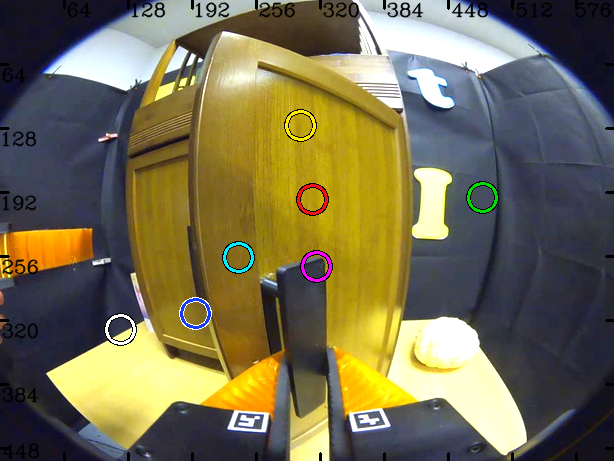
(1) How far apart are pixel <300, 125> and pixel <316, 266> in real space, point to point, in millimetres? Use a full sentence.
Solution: Between pixel <300, 125> and pixel <316, 266>, the distance is 116 mm.
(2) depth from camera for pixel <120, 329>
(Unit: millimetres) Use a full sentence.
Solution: From the lens, pixel <120, 329> is about 731 mm away.
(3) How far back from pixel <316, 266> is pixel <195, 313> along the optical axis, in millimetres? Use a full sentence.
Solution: The depth offset of pixel <195, 313> relative to pixel <316, 266> is 285 mm.
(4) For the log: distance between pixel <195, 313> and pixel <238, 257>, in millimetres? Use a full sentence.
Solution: The distance from pixel <195, 313> to pixel <238, 257> is 377 mm.
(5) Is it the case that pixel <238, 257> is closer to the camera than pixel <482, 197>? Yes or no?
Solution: Yes.
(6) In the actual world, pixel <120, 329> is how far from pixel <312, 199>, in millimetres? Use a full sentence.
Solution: Measured in 3D, the distance from pixel <120, 329> to pixel <312, 199> is 1180 mm.
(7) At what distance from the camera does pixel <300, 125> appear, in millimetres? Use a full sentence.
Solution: The picture puts pixel <300, 125> at a depth of 156 mm.
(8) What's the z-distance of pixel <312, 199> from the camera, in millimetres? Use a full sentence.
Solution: From the viewpoint of this photo, pixel <312, 199> is 170 mm away.
